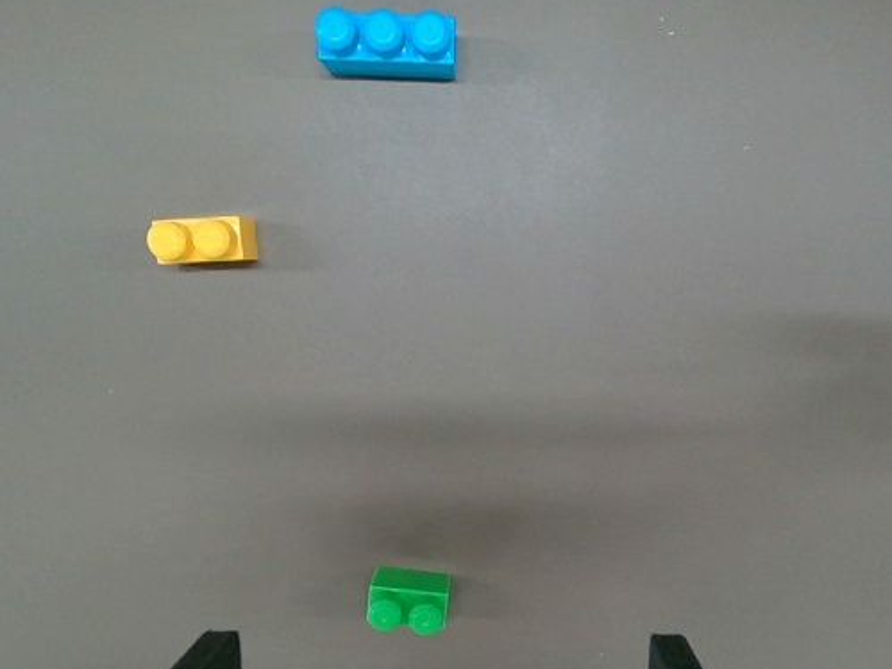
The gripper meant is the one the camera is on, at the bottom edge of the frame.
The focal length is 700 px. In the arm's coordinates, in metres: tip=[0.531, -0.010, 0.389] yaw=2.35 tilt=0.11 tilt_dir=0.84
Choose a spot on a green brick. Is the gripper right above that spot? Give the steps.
Green brick: at (412, 596)
Where the gripper would land: (475, 366)
Error right in the picture ~ -0.055 m
Error up in the picture ~ -0.179 m
Picture right, in the arm's axes = (cos(yaw), sin(yaw)) = (cos(2.35), sin(2.35)) = (-0.703, 0.711)
Picture up, in the arm's axes = (-sin(yaw), cos(yaw)) = (-0.711, -0.703)
Move = error right * picture right + error up * picture up = -0.055 * (-0.703, 0.711) + (-0.179) * (-0.711, -0.703) = (0.166, 0.087) m
Goal = tip + move = (0.531, -0.010) + (0.166, 0.087) = (0.697, 0.077) m
Length of the move = sqrt(0.166**2 + 0.087**2) = 0.187 m
Lined up (within 0.02 m)? 0.187 >= 0.02, so no
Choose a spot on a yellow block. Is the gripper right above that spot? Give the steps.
Yellow block: at (197, 238)
Where the gripper would land: (475, 366)
Error right in the picture ~ -0.192 m
Error up in the picture ~ 0.103 m
Picture right, in the arm's axes = (cos(yaw), sin(yaw)) = (cos(2.35), sin(2.35)) = (-0.703, 0.711)
Picture up, in the arm's axes = (-sin(yaw), cos(yaw)) = (-0.711, -0.703)
Move = error right * picture right + error up * picture up = -0.192 * (-0.703, 0.711) + 0.103 * (-0.711, -0.703) = (0.062, -0.209) m
Goal = tip + move = (0.531, -0.010) + (0.062, -0.209) = (0.593, -0.219) m
Length of the move = sqrt(0.062**2 + (-0.209)**2) = 0.218 m
Lined up (within 0.02 m)? 0.218 >= 0.02, so no
